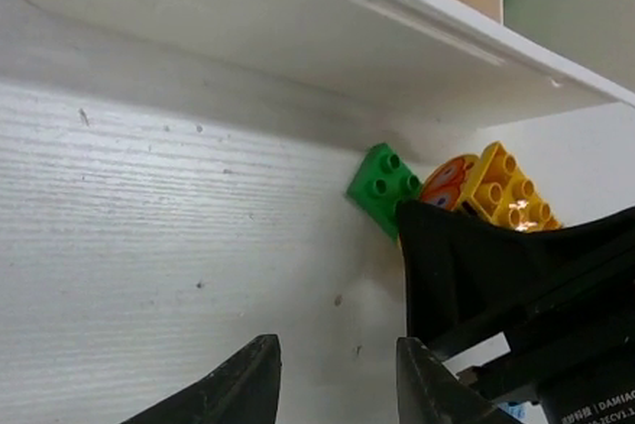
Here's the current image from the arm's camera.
Input: To pass between the yellow lego at x=485, y=185 and the green brick at x=385, y=184 without going around either, which side of the green brick at x=385, y=184 should the fingers skim past, left or right?
Output: Right.
Input: To close the gap between the green brick at x=385, y=184 and the yellow lego at x=485, y=185 by moving only the yellow lego at x=485, y=185, which way should the arm slide it in the image, right or left?
Output: Left.
